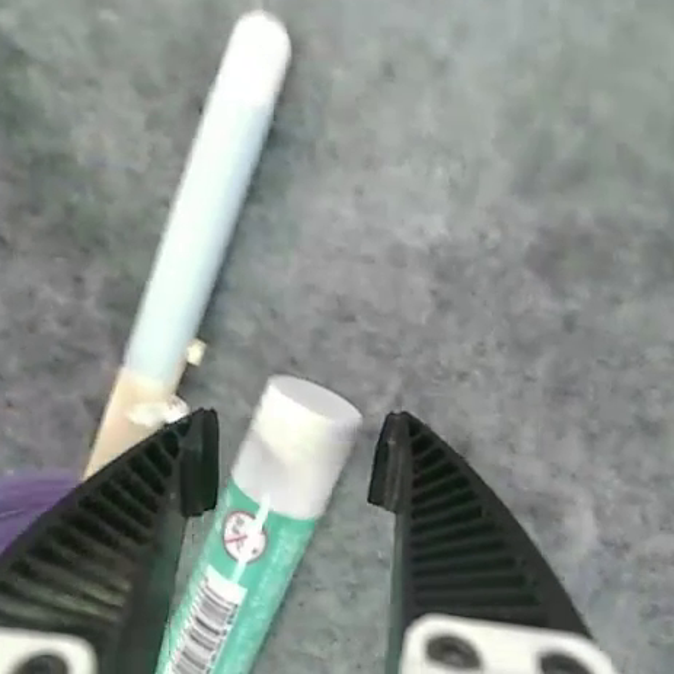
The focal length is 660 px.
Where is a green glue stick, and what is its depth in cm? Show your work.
Location: (268, 514)
Edge pixels: (214, 519), (302, 555)
Size in pixels = sqrt((302 - 214)^2 + (555 - 519)^2) = 95 px
Actual size: about 2.1 cm
Depth = focal length * actual size / size in pixels = 660 * 2.1 / 95 = 14.6 cm
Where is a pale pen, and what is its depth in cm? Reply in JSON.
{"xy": [204, 223], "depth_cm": 13.4}
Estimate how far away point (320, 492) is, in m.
0.143
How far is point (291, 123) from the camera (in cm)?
13.6
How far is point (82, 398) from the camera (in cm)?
15.9
